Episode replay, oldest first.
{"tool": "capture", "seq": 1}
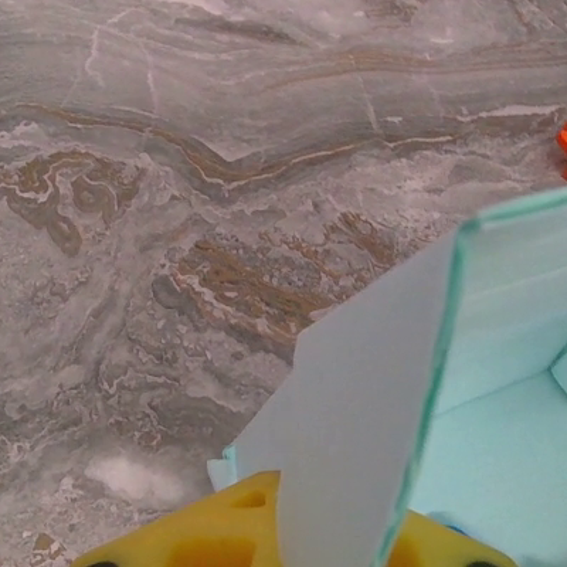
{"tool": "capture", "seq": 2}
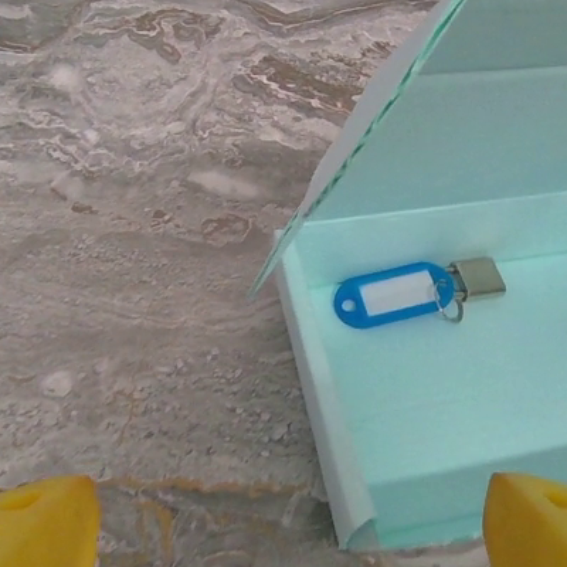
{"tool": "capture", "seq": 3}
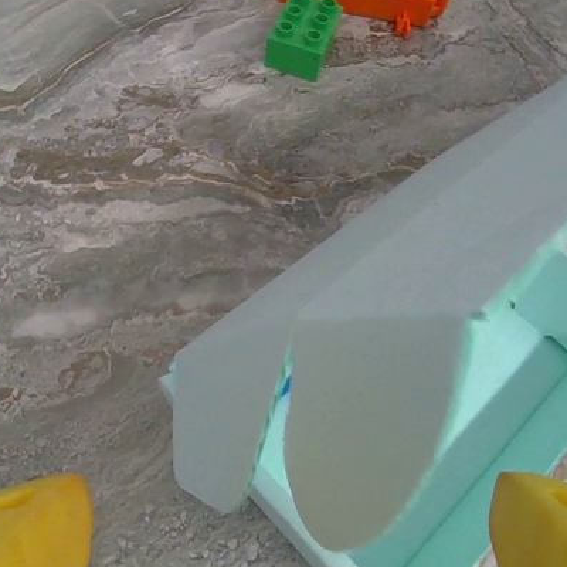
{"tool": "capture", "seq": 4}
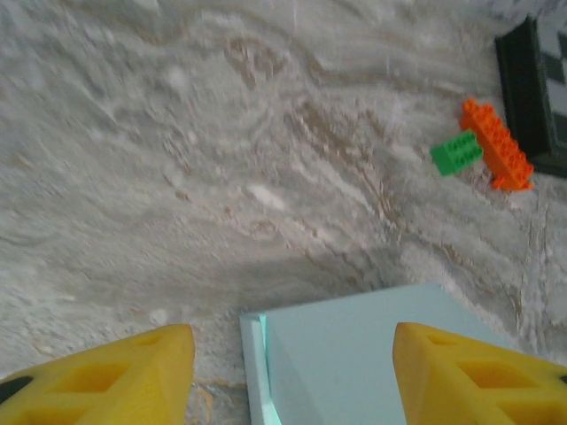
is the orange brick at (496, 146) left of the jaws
No.

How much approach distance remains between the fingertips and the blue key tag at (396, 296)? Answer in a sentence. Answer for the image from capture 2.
Counting only the direction the gripper points, the blue key tag at (396, 296) is ahead of the jaw tips by 5.3 in.

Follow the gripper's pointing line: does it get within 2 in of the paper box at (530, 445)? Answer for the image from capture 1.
No.

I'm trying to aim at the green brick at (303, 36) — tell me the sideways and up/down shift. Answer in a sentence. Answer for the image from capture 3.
To aim the arm at the green brick at (303, 36), jog it 0.3 in right and 2.8 in up.

